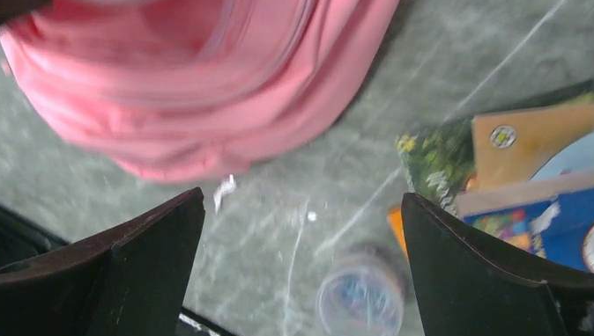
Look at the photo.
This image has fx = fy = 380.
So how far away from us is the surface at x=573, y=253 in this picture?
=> It's 19.5 cm away.
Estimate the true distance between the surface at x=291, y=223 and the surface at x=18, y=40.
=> Around 23.5 cm.
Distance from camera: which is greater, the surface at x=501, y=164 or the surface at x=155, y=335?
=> That would be the surface at x=501, y=164.
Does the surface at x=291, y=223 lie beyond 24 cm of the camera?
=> yes
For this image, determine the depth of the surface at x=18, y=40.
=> It's about 26.0 cm away.
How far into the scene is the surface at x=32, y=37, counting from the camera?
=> I'd estimate 25.5 cm.
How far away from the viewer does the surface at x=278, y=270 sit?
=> It's 33.5 cm away.
